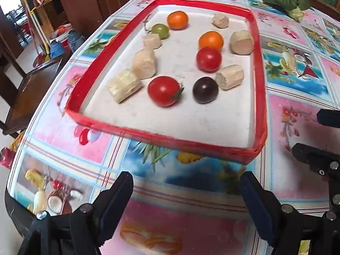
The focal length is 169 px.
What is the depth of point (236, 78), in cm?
17.4
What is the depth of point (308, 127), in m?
0.167
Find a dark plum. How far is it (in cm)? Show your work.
Pixel: (205, 90)
Edge pixels: (205, 76), (205, 103)
Size in pixels = 103 - 76 = 27 px
True size ~ 2.7 cm
Depth = focal length * true size / size in pixels = 169 * 2.7 / 27 = 16.9 cm
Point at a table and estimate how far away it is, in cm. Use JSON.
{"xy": [298, 71], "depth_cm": 21.4}
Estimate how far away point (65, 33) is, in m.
1.119
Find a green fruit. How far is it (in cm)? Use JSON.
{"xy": [159, 30], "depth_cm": 22.4}
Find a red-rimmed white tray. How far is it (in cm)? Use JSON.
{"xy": [260, 92], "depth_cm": 16.1}
